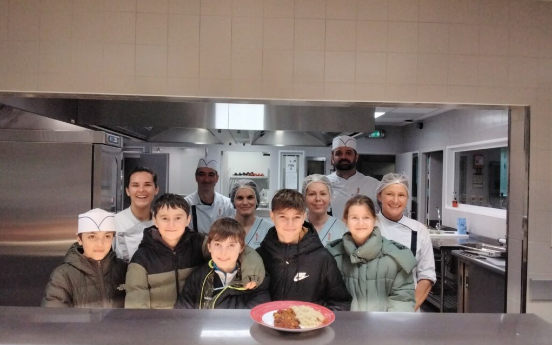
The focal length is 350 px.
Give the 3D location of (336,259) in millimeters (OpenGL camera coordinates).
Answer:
(313, -453, -1840)

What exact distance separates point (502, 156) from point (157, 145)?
104 inches

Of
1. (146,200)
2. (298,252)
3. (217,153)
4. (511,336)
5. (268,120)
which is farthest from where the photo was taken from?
(217,153)

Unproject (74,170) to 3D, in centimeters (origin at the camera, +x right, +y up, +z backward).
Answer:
(-120, 1, -210)

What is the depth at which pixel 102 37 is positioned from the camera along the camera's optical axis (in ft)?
6.43

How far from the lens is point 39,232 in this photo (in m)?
2.09

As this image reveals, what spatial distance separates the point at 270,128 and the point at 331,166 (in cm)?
70

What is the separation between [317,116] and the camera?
8.83 ft

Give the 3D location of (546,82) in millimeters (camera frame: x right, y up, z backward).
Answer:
(1553, 516, -2040)

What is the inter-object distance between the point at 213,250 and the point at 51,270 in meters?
1.16

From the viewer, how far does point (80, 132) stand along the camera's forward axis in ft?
6.89

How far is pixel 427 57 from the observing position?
2.02m

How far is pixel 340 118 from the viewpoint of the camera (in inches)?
105

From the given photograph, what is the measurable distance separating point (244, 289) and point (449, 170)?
384 cm

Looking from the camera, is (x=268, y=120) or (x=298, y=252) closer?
(x=298, y=252)

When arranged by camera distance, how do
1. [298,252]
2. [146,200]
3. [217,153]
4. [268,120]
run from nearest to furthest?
[298,252] < [146,200] < [268,120] < [217,153]

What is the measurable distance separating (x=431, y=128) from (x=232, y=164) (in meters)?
3.02

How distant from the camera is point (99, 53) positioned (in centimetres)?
196

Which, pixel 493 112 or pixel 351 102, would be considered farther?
pixel 493 112

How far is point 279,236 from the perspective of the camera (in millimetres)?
1815

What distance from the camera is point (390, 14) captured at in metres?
2.01

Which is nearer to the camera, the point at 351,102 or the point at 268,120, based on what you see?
the point at 351,102

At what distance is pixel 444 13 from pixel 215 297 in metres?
1.97
